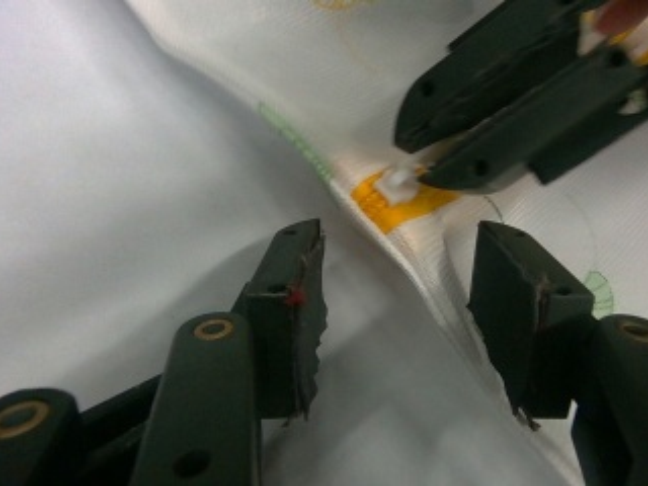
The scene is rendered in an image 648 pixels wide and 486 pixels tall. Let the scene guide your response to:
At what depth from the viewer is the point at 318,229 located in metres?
0.10

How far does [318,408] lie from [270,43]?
108mm

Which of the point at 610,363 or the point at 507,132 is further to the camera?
the point at 507,132

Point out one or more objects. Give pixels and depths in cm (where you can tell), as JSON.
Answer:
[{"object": "bag", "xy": [537, 203], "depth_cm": 14.1}, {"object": "white slider", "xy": [395, 183]}]

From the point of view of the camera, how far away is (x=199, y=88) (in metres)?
0.13

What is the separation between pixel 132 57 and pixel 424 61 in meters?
0.09

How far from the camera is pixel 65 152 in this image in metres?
0.12

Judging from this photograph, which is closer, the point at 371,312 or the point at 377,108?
the point at 371,312

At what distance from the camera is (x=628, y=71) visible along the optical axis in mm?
72

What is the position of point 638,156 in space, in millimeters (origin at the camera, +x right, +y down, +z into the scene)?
(120, -33, 158)

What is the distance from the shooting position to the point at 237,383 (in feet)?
0.19

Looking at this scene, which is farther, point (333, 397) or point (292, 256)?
point (333, 397)

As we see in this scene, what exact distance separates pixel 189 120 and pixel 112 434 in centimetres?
8.9

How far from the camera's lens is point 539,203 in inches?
5.54

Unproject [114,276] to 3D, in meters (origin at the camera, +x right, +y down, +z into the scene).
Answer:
(-0.051, 0.008, 0.111)

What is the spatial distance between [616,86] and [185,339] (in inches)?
3.34

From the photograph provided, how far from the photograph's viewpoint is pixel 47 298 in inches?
4.18

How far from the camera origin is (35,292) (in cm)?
10.6
